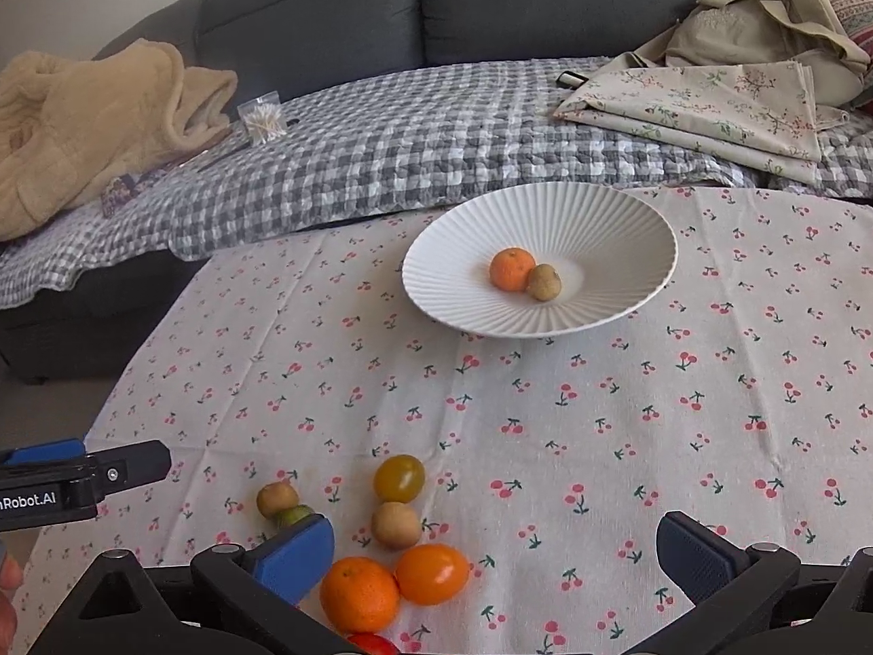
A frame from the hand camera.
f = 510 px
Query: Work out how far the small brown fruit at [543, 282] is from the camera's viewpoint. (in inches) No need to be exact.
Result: 15 in
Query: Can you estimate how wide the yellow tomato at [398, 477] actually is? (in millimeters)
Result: 30 mm
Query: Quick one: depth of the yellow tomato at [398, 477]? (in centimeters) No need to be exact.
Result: 29 cm
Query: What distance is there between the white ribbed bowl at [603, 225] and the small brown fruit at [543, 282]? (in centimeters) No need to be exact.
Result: 9 cm
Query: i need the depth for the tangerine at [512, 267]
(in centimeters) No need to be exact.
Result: 38 cm
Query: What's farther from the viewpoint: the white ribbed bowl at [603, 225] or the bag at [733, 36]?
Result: the bag
